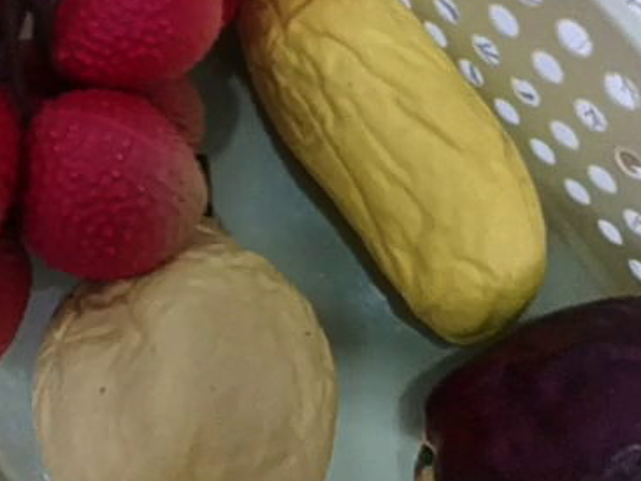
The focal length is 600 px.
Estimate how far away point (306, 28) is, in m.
0.140
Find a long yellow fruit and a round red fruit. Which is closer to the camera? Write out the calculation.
Long yellow fruit: pixel (367, 102), depth ≈ 13.8 cm
Round red fruit: pixel (113, 204), depth ≈ 9.1 cm
Depths: 9.1 < 13.8
Closer to the camera: round red fruit
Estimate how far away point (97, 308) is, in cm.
10.4
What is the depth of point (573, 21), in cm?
11.0
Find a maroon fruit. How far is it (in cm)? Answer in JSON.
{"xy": [617, 409], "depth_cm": 10.8}
